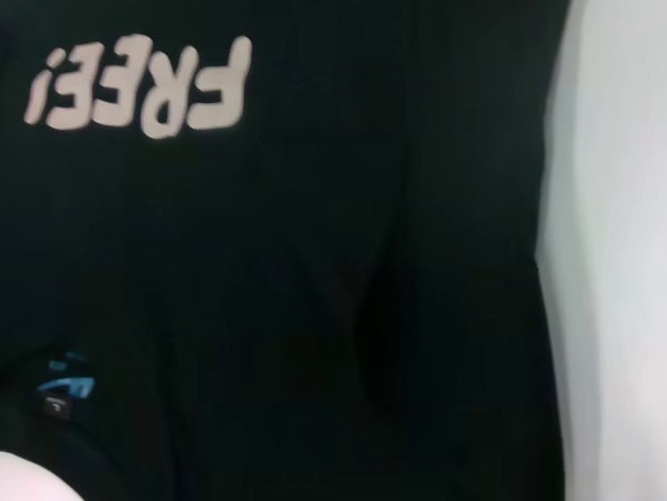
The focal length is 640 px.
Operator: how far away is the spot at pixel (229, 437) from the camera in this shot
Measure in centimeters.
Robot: 27.6 cm
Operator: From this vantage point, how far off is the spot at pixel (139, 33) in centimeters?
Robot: 36.9 cm
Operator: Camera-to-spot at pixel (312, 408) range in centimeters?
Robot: 25.8 cm
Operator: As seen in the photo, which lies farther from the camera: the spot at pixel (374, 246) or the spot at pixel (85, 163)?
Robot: the spot at pixel (85, 163)
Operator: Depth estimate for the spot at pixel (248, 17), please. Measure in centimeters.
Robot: 32.7 cm
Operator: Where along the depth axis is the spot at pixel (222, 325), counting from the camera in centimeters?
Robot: 29.1 cm
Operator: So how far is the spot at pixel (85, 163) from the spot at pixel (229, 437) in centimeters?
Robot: 18.5 cm
